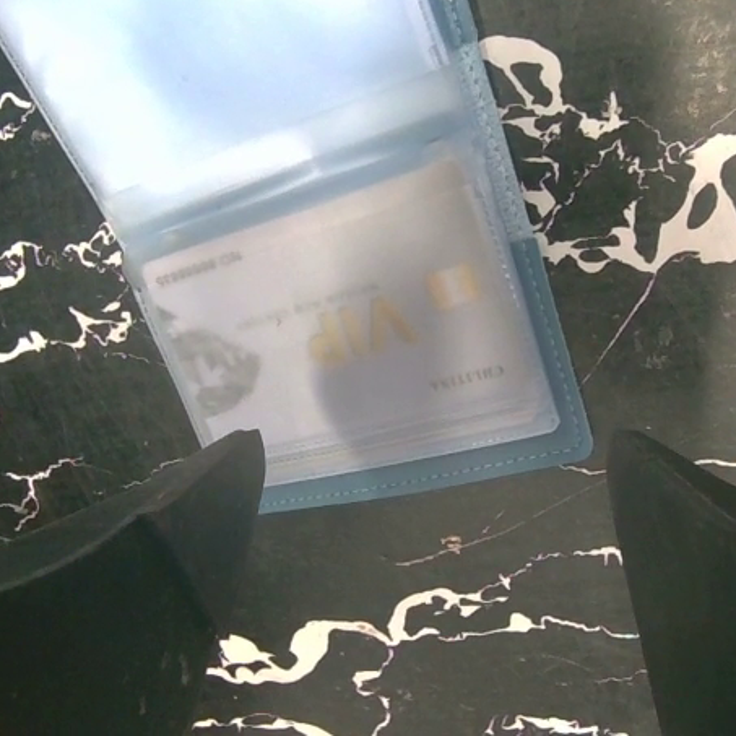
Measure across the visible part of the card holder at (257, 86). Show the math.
Actual size ≈ 9.7 cm
Edges: (124, 255), (502, 146)
Size in the image = √((502 - 124)² + (255 - 146)²) = 393 px
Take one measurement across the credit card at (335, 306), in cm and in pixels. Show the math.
Actual size ≈ 6.7 cm
Edges: (302, 211), (390, 464)
Size in the image = √((390 - 302)² + (464 - 211)²) = 268 px
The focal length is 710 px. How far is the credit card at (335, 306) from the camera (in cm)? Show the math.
Distance from the camera = focal length · actual size / size in the image = 710 · 6.7 / 268 = 17.8 cm
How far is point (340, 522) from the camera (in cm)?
20.5
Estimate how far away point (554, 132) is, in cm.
15.3
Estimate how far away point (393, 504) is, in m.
0.198
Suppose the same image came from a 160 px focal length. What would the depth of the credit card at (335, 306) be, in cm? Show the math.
Distance from the camera = focal length · actual size / size in the image = 160 · 6.7 / 268 = 4.0 cm
